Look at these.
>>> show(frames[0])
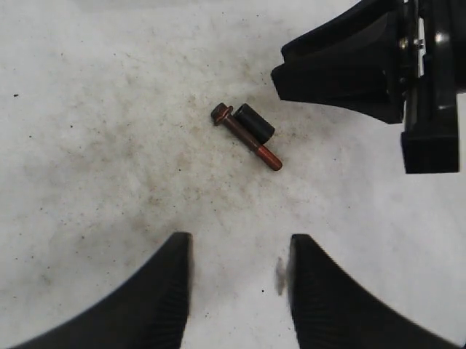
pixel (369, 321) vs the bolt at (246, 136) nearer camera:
pixel (369, 321)
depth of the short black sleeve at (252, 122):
28.7 cm
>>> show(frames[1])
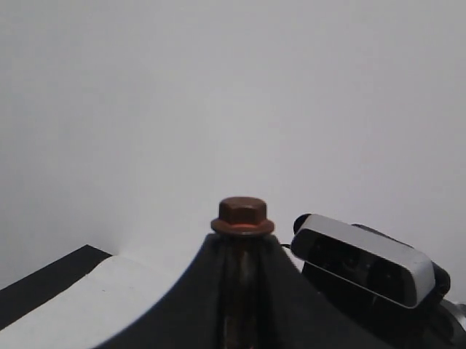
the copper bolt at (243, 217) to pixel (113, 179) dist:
64.1 cm
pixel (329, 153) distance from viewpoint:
56.3 cm
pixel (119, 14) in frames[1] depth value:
61.9 cm
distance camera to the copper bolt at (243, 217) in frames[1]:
11.1 cm
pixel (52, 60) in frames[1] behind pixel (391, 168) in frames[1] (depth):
14.1 cm
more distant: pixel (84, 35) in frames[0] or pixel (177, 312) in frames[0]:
pixel (84, 35) in frames[0]
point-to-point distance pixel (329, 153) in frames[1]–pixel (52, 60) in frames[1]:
53.3 cm
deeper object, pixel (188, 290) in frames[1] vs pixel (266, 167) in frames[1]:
pixel (266, 167) in frames[1]
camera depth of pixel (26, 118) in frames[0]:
22.1 cm
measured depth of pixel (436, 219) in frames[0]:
38.8 cm
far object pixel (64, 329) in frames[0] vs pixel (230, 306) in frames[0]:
pixel (230, 306) in frames[0]
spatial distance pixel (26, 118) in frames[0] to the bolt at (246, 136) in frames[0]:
15.1 cm
